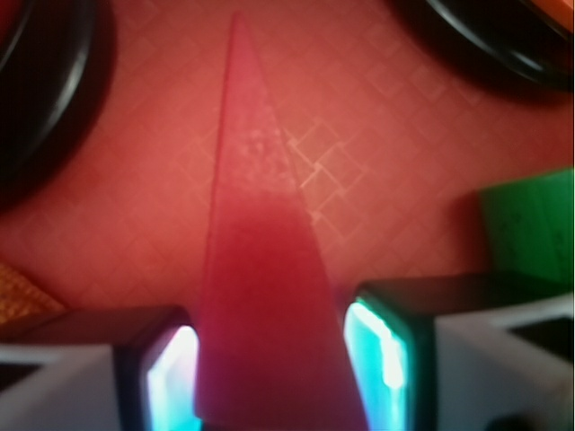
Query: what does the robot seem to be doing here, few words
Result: Grasping or lining up on an object
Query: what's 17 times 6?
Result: It's 102
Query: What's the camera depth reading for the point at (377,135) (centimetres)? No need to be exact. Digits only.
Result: 7
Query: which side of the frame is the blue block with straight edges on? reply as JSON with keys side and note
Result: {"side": "right", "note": "the straight-edged block is green, not blue"}
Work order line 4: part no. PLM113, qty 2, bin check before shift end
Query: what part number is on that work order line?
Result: The part number is PLM113.
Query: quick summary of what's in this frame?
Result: A close-up, slightly blurry view of a tapered red piece between two gripper fingers over a reddish textured surface, with other colored objects around the edges.
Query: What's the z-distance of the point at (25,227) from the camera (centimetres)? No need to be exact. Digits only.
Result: 7
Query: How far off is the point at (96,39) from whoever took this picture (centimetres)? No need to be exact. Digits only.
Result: 7
